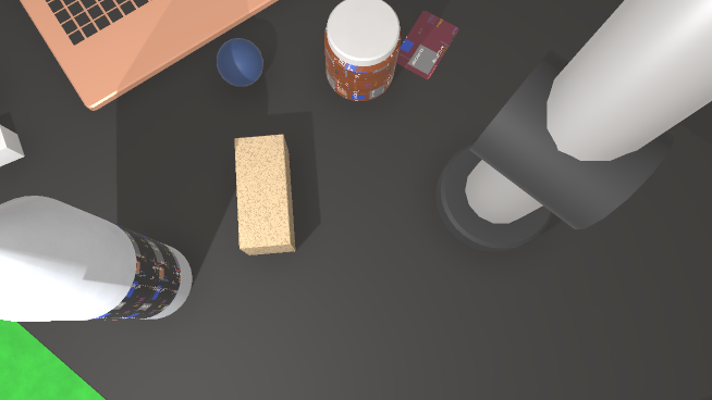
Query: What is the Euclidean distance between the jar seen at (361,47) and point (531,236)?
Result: approx 28.1 centimeters
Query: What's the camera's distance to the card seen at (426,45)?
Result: Close to 62.6 centimeters.
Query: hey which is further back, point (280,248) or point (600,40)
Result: It's point (280,248).
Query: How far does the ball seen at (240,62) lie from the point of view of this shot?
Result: I'd estimate 55.4 centimeters.
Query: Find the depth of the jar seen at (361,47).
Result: I'd say 51.4 centimeters.
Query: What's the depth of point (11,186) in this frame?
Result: Approximately 56.2 centimeters.
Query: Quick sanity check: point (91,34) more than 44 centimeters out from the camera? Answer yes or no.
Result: yes
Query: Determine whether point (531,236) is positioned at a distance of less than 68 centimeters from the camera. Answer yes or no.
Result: yes
